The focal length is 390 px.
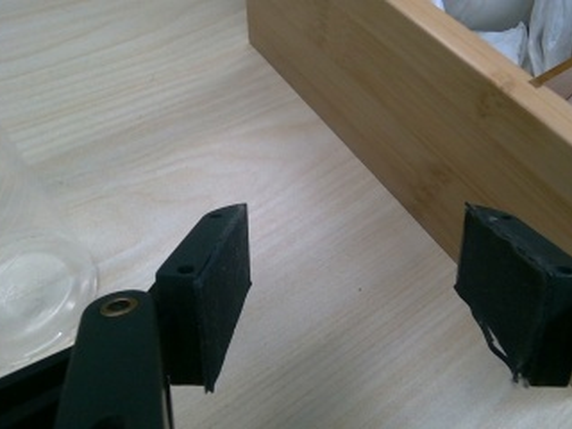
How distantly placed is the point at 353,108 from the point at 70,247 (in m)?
0.12

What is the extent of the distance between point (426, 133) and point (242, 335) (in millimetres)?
97

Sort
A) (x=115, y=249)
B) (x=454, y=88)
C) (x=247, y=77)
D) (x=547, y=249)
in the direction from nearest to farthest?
1. (x=547, y=249)
2. (x=454, y=88)
3. (x=115, y=249)
4. (x=247, y=77)

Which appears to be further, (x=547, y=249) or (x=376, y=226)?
(x=376, y=226)

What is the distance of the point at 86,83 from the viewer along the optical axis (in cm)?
20.7

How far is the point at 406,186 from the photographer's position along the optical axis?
15.9 cm

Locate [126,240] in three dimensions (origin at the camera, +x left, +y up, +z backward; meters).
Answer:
(0.062, -0.010, -0.159)

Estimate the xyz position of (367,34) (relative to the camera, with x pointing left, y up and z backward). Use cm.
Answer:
(-3.0, 6.5, -13.7)

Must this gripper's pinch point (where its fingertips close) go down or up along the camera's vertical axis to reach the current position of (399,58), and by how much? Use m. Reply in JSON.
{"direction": "up", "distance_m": 0.060}

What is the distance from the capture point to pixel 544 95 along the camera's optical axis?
0.325ft

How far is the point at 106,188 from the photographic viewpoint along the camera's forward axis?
172mm

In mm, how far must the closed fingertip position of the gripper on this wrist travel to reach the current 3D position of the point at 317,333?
47

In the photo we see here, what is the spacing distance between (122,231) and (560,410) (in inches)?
6.86

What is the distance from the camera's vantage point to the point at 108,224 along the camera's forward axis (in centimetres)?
16.2

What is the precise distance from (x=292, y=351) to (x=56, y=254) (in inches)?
3.43

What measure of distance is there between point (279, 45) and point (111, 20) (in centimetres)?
11.0

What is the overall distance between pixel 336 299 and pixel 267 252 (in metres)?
0.03

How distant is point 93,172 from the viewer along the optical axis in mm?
176

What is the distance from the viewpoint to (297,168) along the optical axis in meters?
0.18

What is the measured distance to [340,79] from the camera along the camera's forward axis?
0.542ft

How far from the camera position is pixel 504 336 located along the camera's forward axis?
0.07 m

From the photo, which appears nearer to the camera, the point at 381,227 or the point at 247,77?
the point at 381,227

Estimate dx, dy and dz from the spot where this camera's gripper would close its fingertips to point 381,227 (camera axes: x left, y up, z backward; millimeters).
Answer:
(-20, 1, -52)

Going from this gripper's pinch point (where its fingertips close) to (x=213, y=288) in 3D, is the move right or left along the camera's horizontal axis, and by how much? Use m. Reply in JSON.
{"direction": "left", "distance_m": 0.035}

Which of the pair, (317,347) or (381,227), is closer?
(317,347)

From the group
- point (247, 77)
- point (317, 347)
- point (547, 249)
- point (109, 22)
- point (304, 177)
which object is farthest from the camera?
point (109, 22)

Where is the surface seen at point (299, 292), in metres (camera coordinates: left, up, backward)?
(-0.005, -0.030, -0.147)
